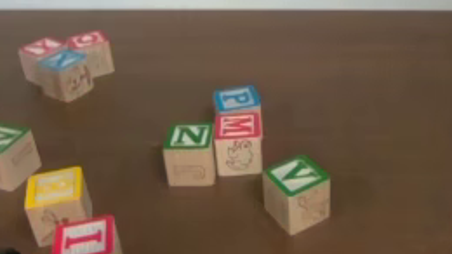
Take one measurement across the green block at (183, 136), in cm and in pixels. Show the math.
True span ≈ 3.0 cm
Edges: (167, 136), (212, 136)
Span in pixels = 212 − 167 = 45 px
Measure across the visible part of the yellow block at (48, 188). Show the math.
True span ≈ 3.1 cm
Edges: (27, 192), (82, 182)
Span in pixels = √((82 − 27)² + (192 − 182)²) = 56 px
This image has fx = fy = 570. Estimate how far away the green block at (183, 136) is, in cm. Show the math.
Distance = focal length × true span ÷ span in pixels = 570 × 3.0 ÷ 45 = 38.0 cm
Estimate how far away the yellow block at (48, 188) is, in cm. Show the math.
Distance = focal length × true span ÷ span in pixels = 570 × 3.1 ÷ 56 = 31.6 cm
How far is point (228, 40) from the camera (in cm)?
56.7
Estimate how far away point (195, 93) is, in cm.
47.9
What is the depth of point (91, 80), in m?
0.484
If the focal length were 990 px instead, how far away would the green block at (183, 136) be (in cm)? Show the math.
Distance = focal length × true span ÷ span in pixels = 990 × 3.0 ÷ 45 = 66.0 cm
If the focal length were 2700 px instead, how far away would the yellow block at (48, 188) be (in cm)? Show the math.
Distance = focal length × true span ÷ span in pixels = 2700 × 3.1 ÷ 56 = 149.5 cm
